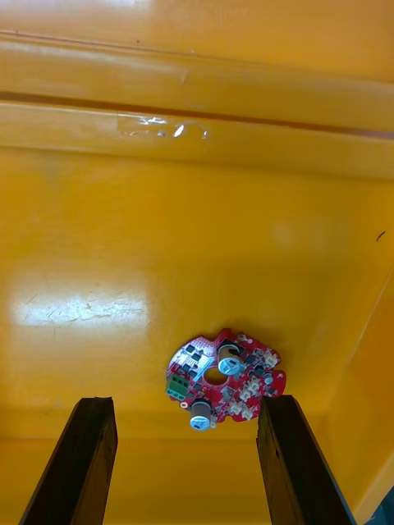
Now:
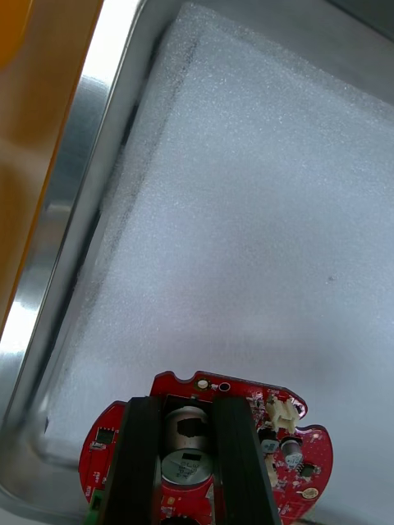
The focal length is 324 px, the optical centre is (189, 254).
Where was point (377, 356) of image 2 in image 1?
out of view
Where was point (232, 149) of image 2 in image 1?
out of view
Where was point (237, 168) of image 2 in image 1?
out of view
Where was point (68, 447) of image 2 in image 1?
out of view
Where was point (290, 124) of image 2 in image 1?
out of view
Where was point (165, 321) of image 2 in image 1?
out of view
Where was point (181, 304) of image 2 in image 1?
out of view
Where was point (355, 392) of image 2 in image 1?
out of view
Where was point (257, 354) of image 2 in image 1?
out of view
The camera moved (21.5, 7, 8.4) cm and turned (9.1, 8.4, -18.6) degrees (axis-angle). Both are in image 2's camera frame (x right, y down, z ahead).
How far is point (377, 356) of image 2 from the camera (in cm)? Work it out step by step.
Same point in image 1: out of view, so can't triangulate
Depth by eye ≈ 16.5 cm
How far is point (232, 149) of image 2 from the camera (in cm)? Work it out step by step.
Same point in image 1: out of view, so can't triangulate
Depth by eye ≈ 12.8 cm
